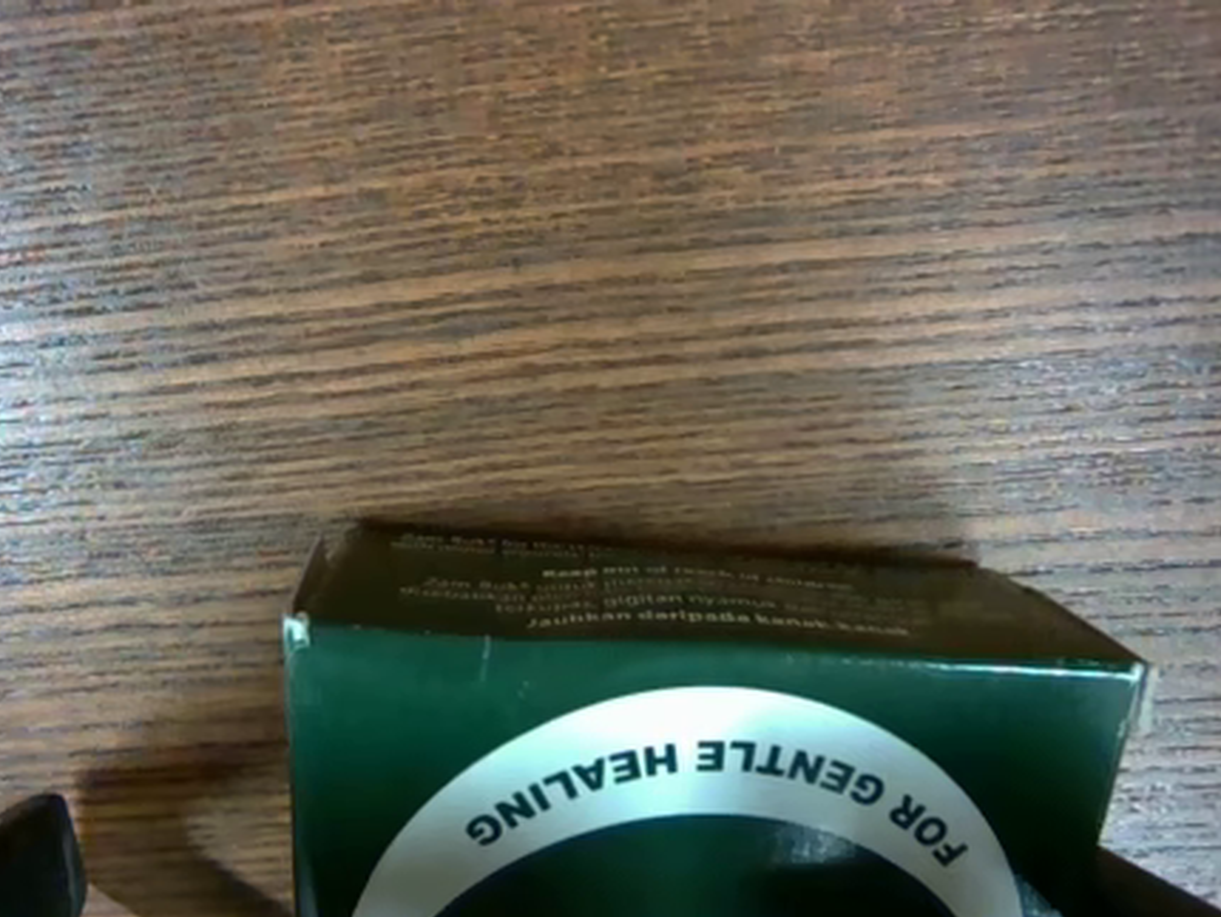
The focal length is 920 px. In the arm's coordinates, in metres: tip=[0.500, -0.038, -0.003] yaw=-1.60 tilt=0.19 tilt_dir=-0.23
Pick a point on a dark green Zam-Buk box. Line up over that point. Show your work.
Dark green Zam-Buk box: pixel (694, 708)
Spot straight below the gripper: (540, 845)
Offset right in the image ≈ 0.011 m
Offset up in the image ≈ 0.024 m
Image right, in the arm's axes = (cos(yaw), sin(yaw)) = (cos(-1.60), sin(-1.60)) = (-0.029, -1.000)
Image up, in the arm's axes = (-sin(yaw), cos(yaw)) = (1.000, -0.029)
Move = offset right · image right + offset up · image up = 0.011 · (-0.029, -1.000) + 0.024 · (1.000, -0.029) = (0.024, -0.012) m
Target = tip + move = (0.500, -0.038) + (0.024, -0.012) = (0.524, -0.050) m
Distance to move = √(0.024² + (-0.012)²) = 0.027 m
Lined up before the move (within 0.02 m)? 0.027 ≥ 0.02, so no
